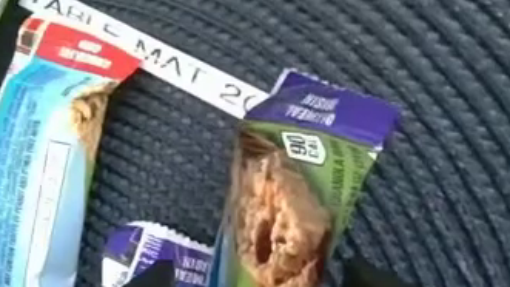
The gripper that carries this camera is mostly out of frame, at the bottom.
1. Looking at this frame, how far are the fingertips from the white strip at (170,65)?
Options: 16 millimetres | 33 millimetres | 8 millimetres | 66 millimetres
66 millimetres
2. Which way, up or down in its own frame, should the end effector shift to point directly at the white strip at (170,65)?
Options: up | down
up
